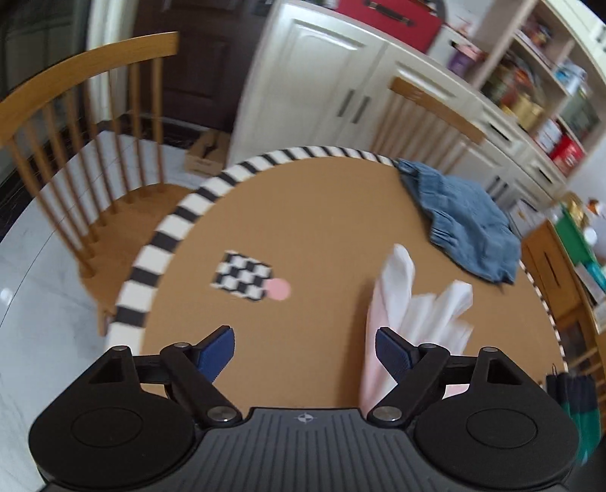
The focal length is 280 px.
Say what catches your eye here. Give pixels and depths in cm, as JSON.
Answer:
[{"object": "round table", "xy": [303, 227], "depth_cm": 36.3}]

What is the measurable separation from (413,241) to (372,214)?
0.268 ft

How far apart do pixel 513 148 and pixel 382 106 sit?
0.701 meters

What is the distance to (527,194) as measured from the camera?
3.922 feet

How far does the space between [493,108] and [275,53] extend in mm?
958

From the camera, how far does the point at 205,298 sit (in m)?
0.257

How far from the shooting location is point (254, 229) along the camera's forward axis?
0.330 m

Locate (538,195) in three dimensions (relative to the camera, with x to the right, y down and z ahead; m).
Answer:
(1.320, -0.384, 1.178)

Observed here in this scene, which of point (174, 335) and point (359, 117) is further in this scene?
point (359, 117)

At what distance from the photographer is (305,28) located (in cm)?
80.2

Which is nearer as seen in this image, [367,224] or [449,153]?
[367,224]

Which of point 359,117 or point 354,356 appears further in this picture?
point 359,117

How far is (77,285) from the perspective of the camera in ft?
2.710

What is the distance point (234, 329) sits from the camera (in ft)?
0.825

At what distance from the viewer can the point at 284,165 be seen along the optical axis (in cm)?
42.9

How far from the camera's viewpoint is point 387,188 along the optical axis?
510 mm

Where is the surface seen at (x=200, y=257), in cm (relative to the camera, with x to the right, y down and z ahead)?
(-10.9, -0.5, 28.0)

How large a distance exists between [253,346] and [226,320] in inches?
1.37
